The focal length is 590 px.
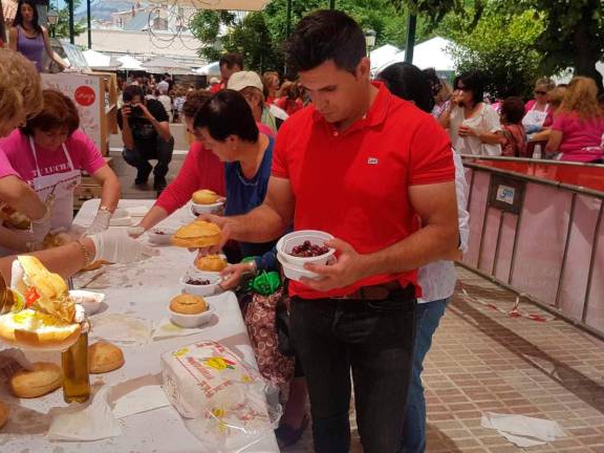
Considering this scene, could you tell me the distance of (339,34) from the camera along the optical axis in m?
1.98

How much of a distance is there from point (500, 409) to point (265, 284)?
1924mm

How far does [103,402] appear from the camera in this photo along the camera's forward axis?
1.78 m

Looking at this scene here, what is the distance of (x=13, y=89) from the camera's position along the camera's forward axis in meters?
1.75

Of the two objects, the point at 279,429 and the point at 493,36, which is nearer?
the point at 279,429

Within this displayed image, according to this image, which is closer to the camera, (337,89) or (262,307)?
(337,89)

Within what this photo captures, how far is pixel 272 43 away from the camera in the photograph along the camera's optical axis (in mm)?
30358

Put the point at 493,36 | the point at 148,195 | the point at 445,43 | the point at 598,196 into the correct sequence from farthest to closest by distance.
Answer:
1. the point at 493,36
2. the point at 445,43
3. the point at 148,195
4. the point at 598,196

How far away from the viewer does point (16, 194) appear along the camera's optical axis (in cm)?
255

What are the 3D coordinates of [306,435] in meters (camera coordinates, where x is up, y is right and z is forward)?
(-1.21, 0.03, 3.43)

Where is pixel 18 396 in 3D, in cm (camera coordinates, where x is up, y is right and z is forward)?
(-52, -86, 178)

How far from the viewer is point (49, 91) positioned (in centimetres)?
338

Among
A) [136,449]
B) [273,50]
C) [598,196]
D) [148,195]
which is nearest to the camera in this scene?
[136,449]

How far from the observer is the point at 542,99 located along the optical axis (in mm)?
8528

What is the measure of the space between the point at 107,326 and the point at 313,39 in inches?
51.9

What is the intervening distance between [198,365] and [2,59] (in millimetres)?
1148

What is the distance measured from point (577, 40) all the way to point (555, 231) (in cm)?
633

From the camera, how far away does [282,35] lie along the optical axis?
2938cm

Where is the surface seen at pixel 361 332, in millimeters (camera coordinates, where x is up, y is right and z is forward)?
(-389, 216, 2173)

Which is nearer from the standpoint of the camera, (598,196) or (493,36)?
(598,196)

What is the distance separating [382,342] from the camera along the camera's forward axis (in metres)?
2.17

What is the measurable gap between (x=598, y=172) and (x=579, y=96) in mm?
1510

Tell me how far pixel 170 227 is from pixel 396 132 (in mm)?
2289
